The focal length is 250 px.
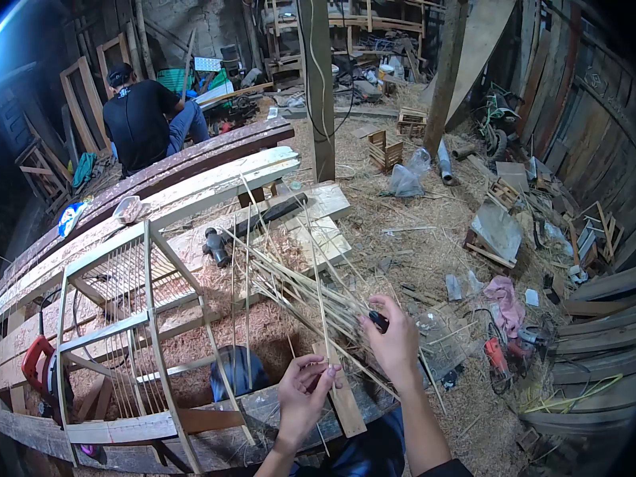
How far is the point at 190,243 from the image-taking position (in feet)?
1.79

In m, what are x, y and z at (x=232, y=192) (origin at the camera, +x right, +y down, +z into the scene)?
(-0.248, -0.135, 0.677)

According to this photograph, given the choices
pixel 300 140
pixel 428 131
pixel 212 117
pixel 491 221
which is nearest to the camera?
pixel 491 221

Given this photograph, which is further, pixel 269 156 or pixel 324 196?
pixel 269 156

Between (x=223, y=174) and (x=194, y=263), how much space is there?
0.32m

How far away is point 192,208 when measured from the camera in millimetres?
658

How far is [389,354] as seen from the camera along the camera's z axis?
316mm

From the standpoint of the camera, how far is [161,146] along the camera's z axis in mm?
1126

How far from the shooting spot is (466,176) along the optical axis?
157.1cm

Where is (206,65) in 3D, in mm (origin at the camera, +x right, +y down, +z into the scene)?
(-1280, -2081, 2133)

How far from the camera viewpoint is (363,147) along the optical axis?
173.3 centimetres

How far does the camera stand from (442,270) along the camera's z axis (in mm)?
1102

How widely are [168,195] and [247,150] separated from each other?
0.34 metres

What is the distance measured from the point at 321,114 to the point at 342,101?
1455 mm

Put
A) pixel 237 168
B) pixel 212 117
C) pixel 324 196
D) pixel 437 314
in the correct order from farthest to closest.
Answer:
pixel 212 117, pixel 237 168, pixel 324 196, pixel 437 314

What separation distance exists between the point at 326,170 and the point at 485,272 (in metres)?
1.00

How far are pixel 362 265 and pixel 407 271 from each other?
0.720ft

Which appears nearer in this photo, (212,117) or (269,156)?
(269,156)

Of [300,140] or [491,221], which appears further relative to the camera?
[300,140]

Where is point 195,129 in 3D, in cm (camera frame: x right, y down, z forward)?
(-89.6, -81.9, 151.9)

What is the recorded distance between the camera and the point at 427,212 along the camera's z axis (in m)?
1.34

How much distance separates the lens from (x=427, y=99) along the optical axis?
6.805ft

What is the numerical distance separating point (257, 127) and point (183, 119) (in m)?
0.89
